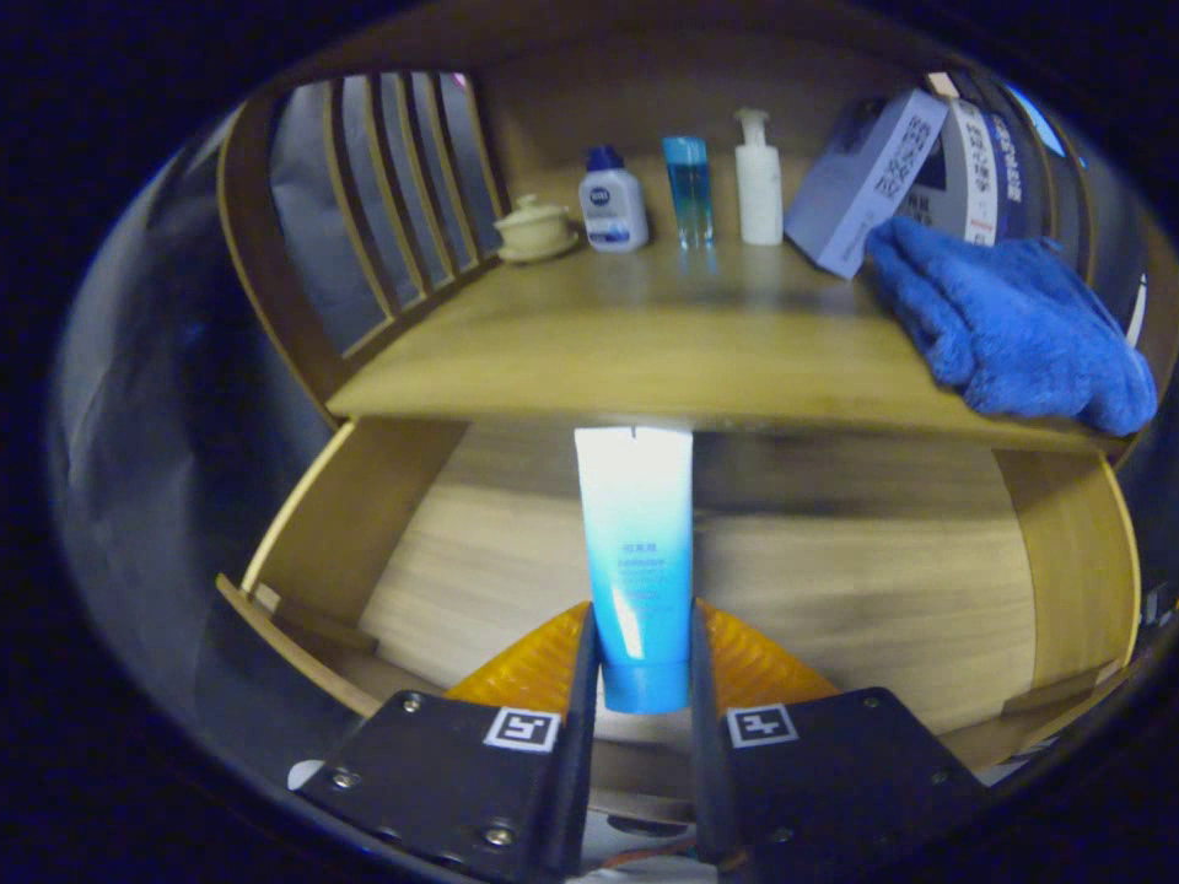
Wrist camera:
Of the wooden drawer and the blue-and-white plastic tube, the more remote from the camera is the wooden drawer.
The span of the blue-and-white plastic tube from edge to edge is 3cm.
